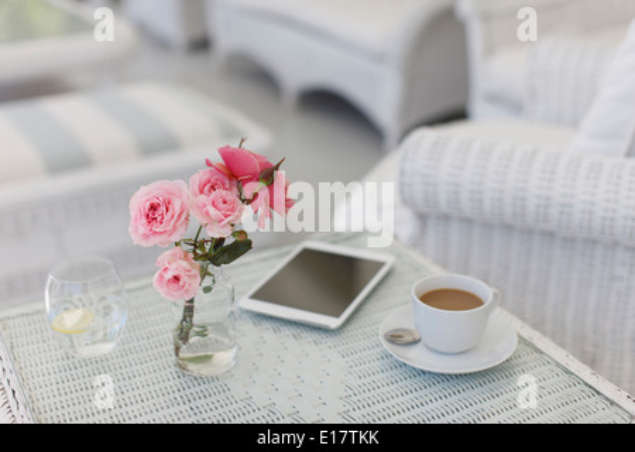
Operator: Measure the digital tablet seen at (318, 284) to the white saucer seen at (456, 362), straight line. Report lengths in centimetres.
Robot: 23.9 centimetres.
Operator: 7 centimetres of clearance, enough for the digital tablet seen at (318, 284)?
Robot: Nope.
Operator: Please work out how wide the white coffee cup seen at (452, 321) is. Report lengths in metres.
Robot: 0.089 metres.
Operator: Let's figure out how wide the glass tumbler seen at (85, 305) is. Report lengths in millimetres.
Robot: 91 millimetres.
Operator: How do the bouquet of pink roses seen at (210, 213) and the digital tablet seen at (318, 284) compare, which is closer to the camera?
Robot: The bouquet of pink roses.
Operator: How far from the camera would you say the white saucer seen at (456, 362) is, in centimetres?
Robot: 130.8 centimetres.
